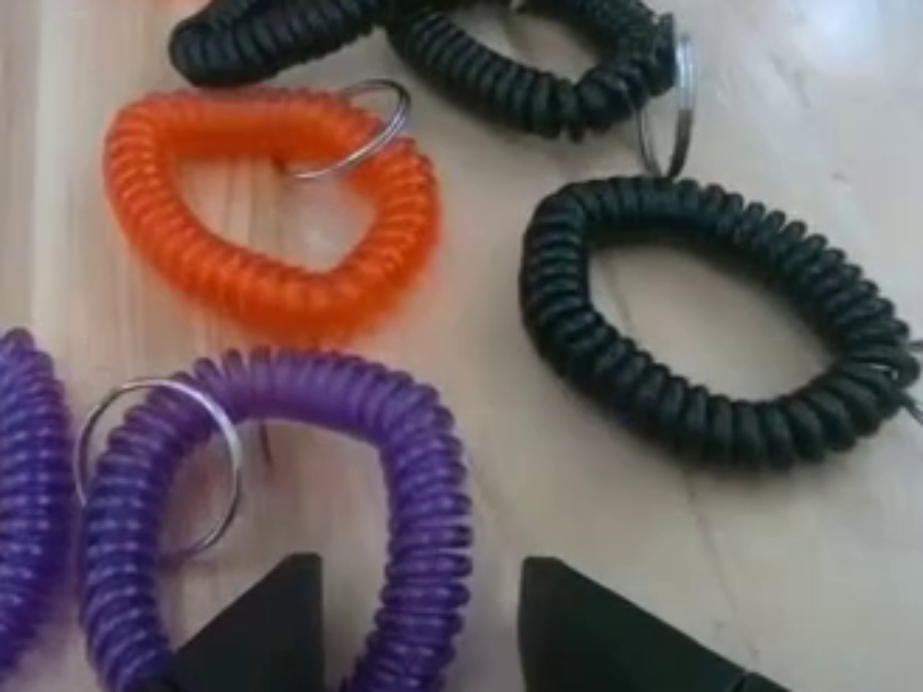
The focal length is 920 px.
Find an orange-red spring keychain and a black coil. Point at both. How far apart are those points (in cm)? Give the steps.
Orange-red spring keychain: pixel (302, 308), depth ≈ 13.6 cm
Black coil: pixel (778, 434), depth ≈ 12.0 cm
Gap across the image ≈ 6.6 cm
Depth gap = 13.6 − 12.0 = 1.6 cm
Distance = √(gap across the image² + depth gap²) = √(6.6² + 1.6²) = 6.8 cm
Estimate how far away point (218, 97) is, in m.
0.159
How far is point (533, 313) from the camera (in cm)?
13.2
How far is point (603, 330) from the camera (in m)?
0.128
